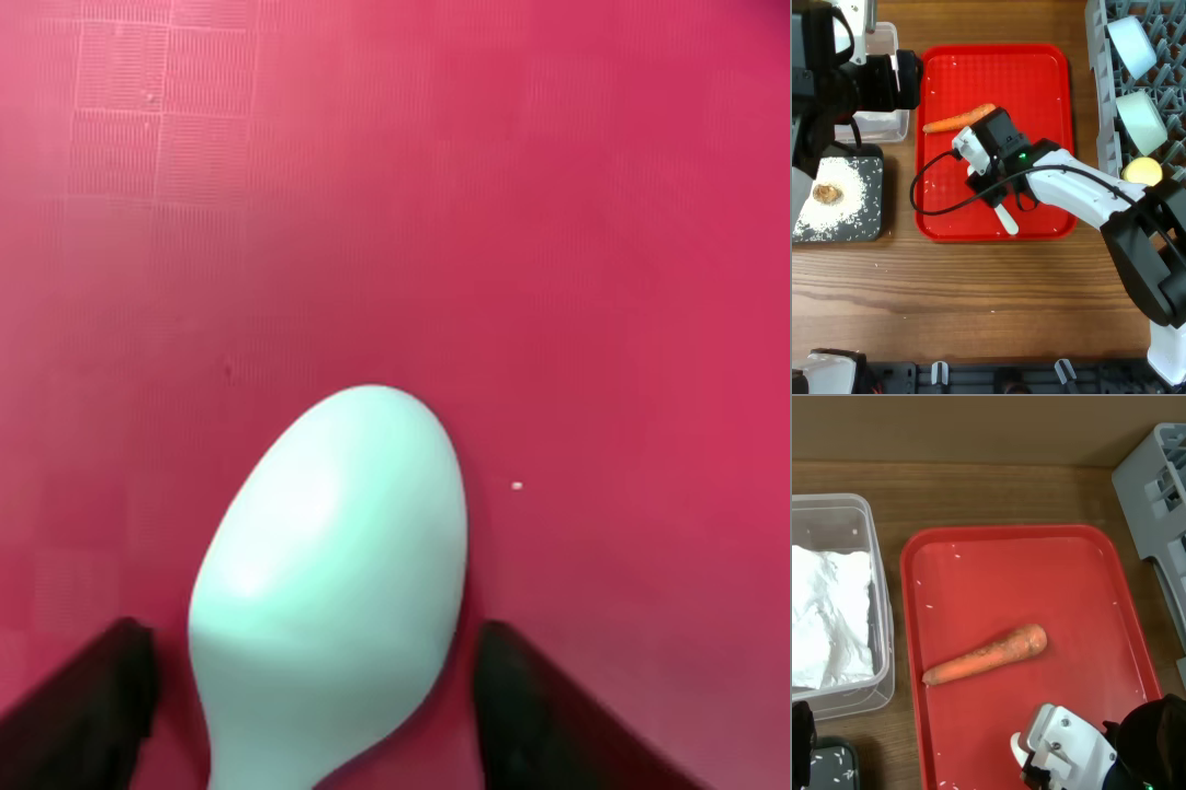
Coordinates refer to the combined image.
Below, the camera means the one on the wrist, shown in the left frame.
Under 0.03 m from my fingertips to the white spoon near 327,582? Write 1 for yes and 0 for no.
1
